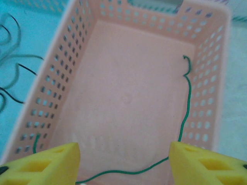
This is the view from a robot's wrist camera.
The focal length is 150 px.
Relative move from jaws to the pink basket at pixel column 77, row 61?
left 3.0 inches, up 0.3 inches, forward 7.3 inches
